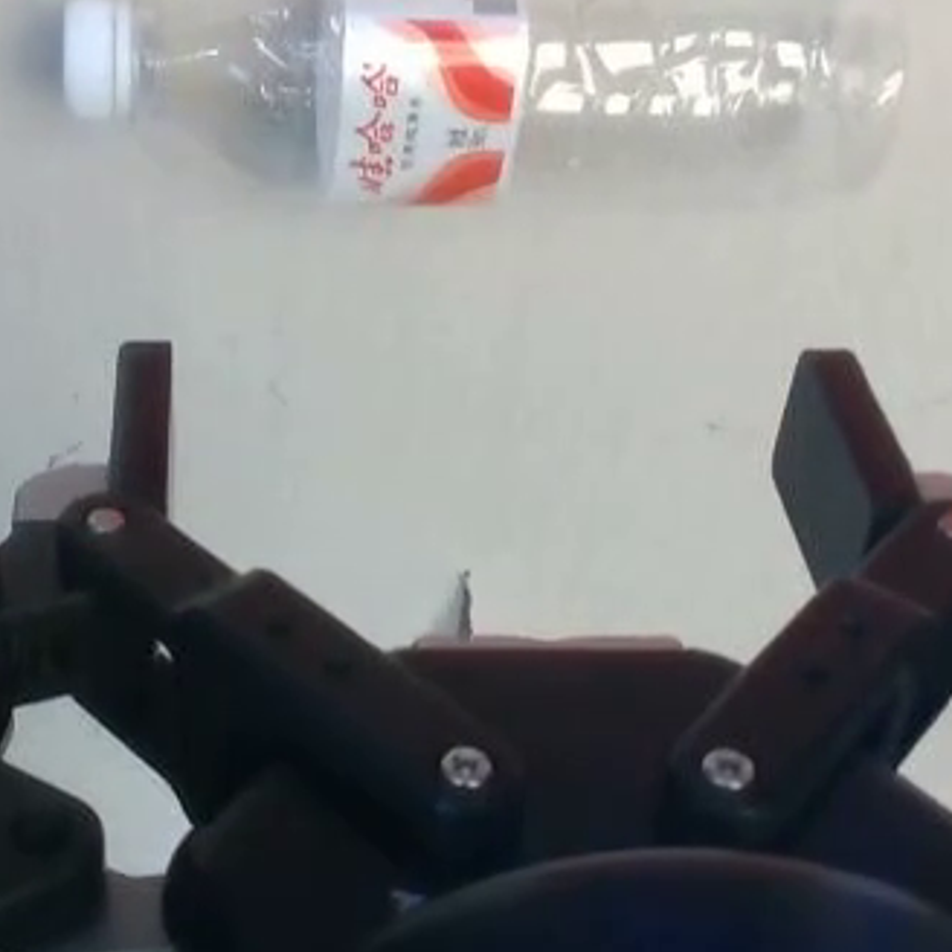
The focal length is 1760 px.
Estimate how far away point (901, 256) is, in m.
0.572
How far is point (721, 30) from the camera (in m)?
0.468
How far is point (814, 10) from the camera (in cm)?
51.6
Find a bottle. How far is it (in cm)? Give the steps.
Position in the image: (370, 71)
Endpoints: (65, 72), (901, 72)
Apparent size = 901 - 65 = 836 px
Actual size ≈ 22.5 cm
Distance from the camera = focal length * actual size / apparent size = 1760 * 22.5 / 836 = 47.4 cm
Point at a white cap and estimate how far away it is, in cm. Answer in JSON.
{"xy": [100, 21], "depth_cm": 47.1}
